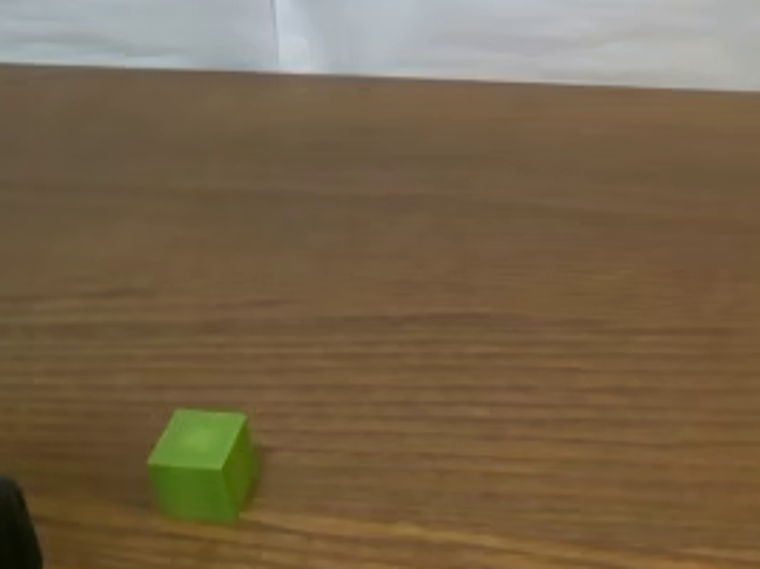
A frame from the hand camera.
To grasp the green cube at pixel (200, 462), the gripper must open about 3.5 centimetres.
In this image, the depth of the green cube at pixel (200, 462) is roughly 30.4 centimetres.
